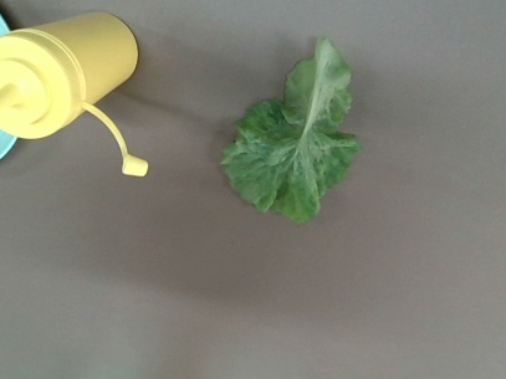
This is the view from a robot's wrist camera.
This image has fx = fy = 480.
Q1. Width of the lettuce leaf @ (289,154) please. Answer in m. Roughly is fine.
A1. 0.14 meters.

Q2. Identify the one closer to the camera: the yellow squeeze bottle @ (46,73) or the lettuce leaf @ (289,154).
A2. The yellow squeeze bottle.

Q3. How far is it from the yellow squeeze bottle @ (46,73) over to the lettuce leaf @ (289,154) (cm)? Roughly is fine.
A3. 23 centimeters.

